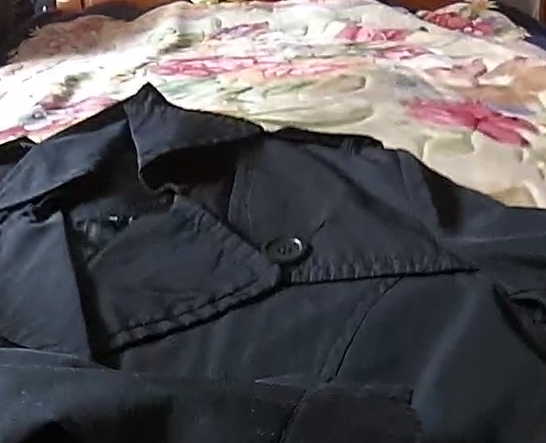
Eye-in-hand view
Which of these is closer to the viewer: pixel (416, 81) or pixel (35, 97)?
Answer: pixel (416, 81)
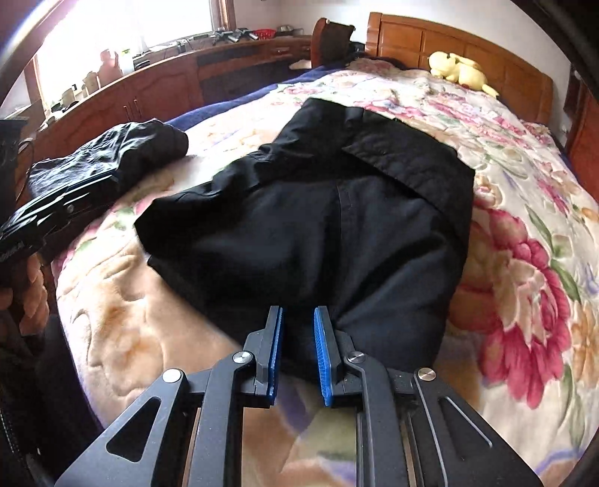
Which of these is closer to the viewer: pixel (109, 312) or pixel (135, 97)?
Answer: pixel (109, 312)
